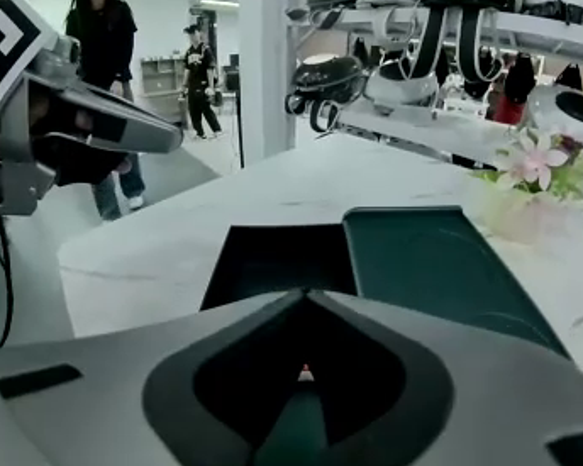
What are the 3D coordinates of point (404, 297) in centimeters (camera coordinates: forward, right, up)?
(19.2, 8.5, -5.2)

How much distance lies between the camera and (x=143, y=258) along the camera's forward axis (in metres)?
0.323

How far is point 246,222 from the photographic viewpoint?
15.19 inches

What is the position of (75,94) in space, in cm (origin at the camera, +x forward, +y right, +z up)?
(13.6, -15.8, 8.8)

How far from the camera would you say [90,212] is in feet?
5.876

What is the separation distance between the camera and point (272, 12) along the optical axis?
0.950 m

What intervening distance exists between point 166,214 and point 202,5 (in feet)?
18.242

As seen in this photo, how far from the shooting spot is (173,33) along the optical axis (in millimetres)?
3461

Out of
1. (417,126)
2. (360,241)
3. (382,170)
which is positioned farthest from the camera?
(417,126)

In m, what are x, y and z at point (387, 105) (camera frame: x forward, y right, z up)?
(0.901, 0.388, 0.497)

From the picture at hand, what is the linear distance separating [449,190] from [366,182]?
0.164 metres

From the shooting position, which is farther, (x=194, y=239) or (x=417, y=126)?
(x=417, y=126)

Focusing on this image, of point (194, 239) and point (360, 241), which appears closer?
point (360, 241)

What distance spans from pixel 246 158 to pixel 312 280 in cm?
141.6

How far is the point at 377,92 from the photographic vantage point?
0.924 metres

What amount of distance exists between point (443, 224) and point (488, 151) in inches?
27.43

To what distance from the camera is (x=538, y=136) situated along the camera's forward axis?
0.244 m

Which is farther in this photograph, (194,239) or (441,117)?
(441,117)

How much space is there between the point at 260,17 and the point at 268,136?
62.9 centimetres

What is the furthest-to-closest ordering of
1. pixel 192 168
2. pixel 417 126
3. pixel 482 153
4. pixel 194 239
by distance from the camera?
pixel 192 168
pixel 417 126
pixel 482 153
pixel 194 239

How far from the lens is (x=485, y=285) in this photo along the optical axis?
190mm

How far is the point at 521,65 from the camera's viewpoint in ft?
2.583

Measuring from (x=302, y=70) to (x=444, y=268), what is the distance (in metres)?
1.205
